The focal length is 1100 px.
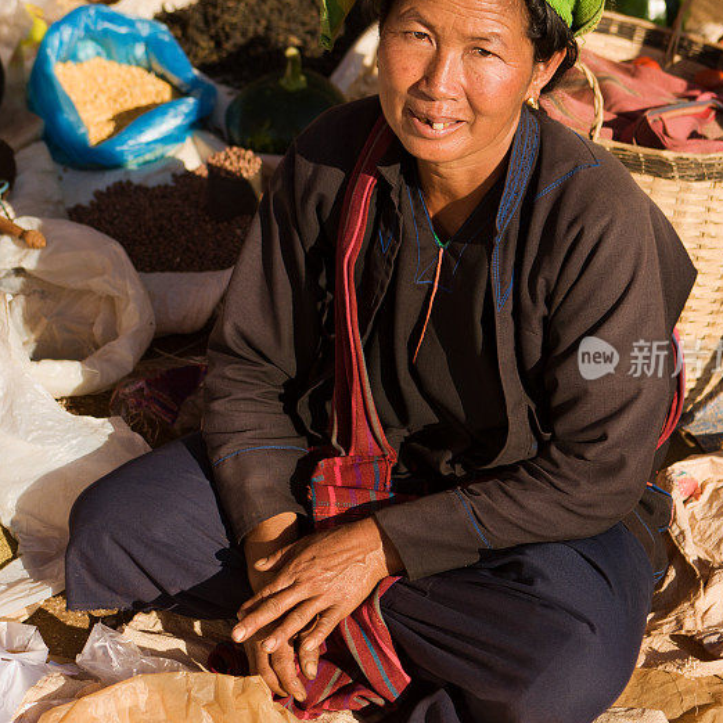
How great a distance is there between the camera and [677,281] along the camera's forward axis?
2018mm

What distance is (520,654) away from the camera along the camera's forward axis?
5.87 feet

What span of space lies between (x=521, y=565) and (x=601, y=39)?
187 centimetres

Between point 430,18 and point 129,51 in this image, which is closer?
point 430,18

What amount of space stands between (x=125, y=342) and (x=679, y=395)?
134 centimetres

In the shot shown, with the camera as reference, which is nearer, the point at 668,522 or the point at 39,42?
the point at 668,522

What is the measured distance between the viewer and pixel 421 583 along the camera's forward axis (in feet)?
6.33

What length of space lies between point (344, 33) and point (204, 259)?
1457 millimetres

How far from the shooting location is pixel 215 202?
3.24 m

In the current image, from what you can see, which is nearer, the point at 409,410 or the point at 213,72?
the point at 409,410

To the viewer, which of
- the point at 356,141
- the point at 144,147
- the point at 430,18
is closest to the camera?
the point at 430,18

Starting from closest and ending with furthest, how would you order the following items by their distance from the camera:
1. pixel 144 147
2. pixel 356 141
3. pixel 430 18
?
pixel 430 18 < pixel 356 141 < pixel 144 147

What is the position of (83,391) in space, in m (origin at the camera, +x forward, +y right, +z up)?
(2.74, -0.69, -0.07)

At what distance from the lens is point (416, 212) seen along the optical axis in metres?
1.91

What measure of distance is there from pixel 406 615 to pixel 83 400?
1.30m

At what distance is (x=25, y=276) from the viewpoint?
2868mm

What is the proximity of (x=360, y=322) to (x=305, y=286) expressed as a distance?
0.48 ft

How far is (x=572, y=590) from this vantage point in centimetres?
185

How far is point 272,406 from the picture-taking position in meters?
2.16

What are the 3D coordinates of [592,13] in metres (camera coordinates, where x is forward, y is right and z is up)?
(1.79, 0.37, 0.56)

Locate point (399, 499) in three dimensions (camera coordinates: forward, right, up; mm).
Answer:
(2053, 70, -256)

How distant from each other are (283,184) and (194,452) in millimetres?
563

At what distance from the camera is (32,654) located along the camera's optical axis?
206 centimetres
